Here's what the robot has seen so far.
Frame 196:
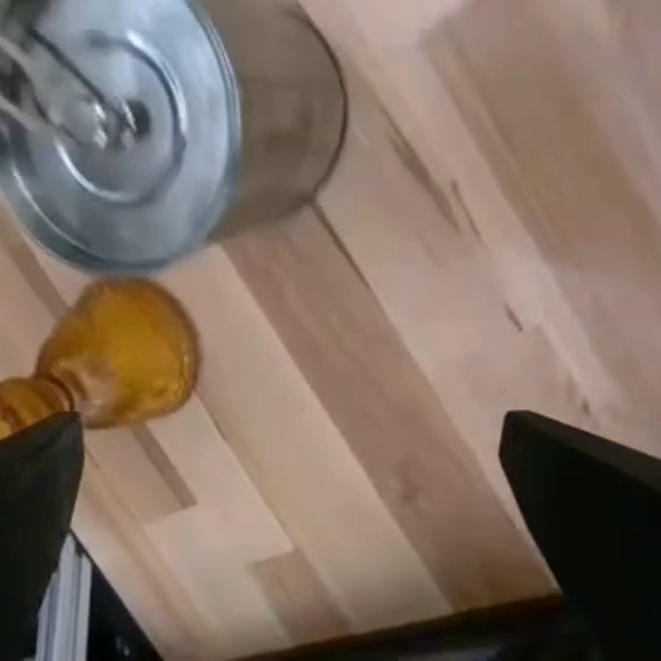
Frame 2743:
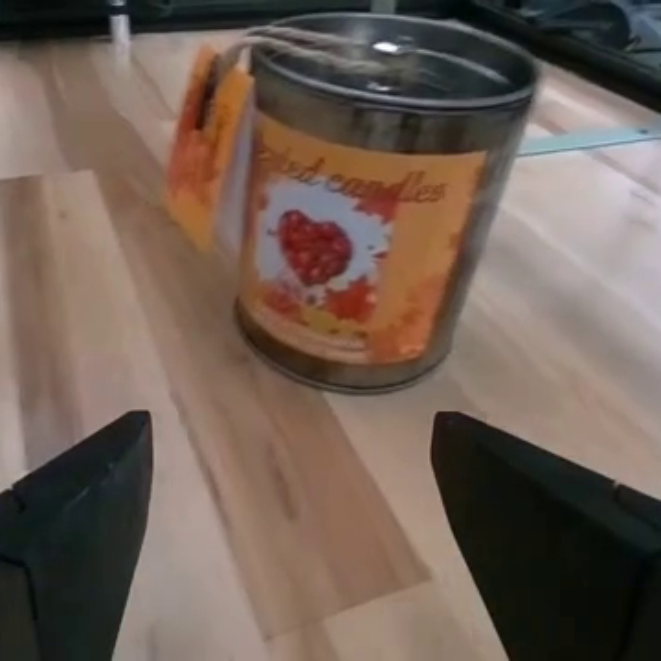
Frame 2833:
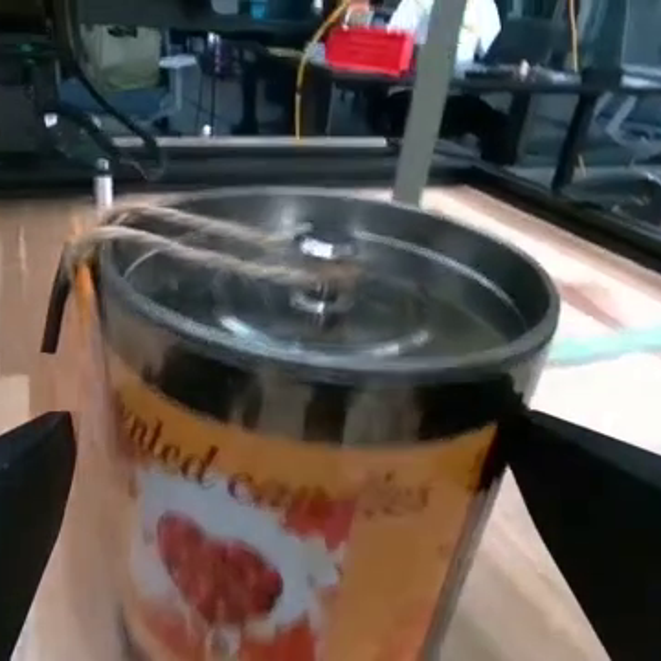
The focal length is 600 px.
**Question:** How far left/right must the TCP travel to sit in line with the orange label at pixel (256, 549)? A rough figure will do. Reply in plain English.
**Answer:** To be in line with the orange label at pixel (256, 549), the fingertips should slide 1 centimetre left.

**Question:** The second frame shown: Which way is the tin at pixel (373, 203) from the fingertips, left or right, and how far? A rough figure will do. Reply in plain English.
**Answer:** Relative to the jaws, the side-to-side position of the tin at pixel (373, 203) is 2 centimetres right.

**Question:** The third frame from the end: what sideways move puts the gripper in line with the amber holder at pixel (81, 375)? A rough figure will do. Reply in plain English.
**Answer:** The side offset from the fingertips to the amber holder at pixel (81, 375) works out to 7 centimetres left.

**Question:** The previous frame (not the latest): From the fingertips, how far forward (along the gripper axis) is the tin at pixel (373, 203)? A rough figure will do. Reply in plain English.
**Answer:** Only counting the approach direction, the tin at pixel (373, 203) is forward of the fingertip plane by 5 centimetres.

